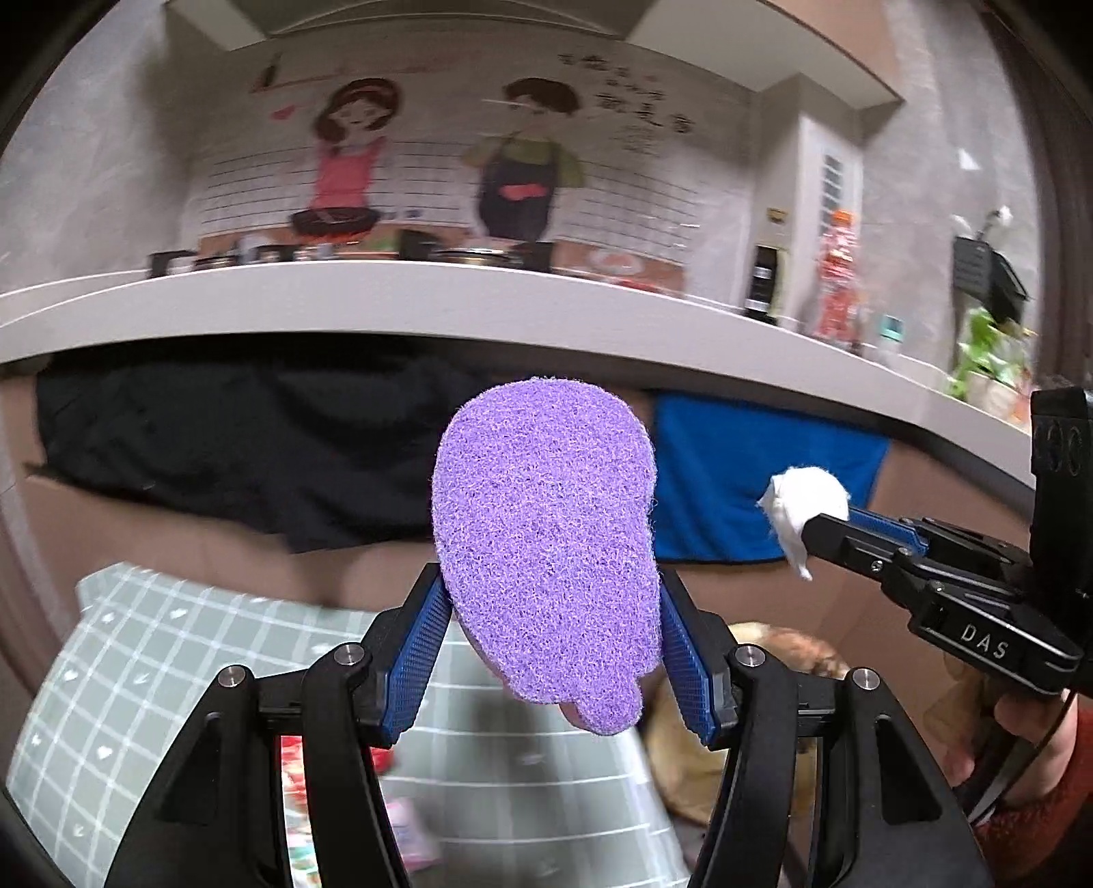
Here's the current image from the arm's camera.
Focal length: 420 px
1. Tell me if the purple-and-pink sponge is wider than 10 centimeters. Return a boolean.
false
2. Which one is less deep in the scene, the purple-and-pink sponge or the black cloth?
the purple-and-pink sponge
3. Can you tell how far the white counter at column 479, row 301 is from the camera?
27.4 centimeters
